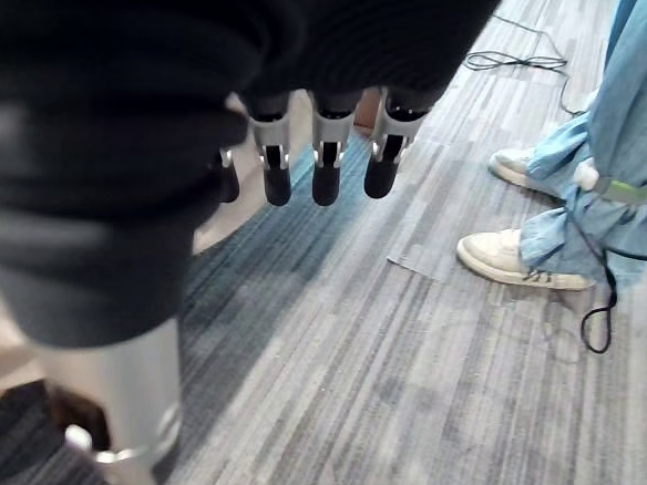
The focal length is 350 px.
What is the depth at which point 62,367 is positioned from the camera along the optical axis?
63mm

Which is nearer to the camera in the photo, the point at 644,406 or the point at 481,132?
the point at 644,406

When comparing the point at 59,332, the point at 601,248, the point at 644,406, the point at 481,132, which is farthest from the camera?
the point at 481,132

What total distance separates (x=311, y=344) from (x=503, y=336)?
0.365 metres

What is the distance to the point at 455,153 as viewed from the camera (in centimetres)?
103.0

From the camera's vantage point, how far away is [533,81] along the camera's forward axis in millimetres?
1309

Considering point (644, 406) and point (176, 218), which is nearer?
point (176, 218)

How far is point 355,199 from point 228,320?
445mm

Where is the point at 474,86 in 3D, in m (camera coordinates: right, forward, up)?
(0.532, 1.283, 0.545)

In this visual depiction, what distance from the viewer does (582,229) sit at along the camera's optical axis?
637 mm

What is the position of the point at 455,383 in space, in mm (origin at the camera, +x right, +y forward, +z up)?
(230, 592, -247)

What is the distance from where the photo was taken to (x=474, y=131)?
43.33 inches

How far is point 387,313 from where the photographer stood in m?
0.690

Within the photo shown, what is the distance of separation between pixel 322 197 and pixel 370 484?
47.7 cm

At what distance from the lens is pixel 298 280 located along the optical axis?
734mm

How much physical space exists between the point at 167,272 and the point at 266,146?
99 millimetres

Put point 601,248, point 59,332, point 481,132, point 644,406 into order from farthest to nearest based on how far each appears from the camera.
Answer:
point 481,132
point 601,248
point 644,406
point 59,332

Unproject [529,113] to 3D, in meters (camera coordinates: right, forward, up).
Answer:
(0.662, 1.171, 0.413)

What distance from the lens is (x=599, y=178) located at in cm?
55.9

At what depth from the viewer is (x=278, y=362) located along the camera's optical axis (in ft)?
1.983

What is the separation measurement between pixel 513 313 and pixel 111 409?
75.9 centimetres

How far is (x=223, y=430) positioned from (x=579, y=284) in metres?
0.739
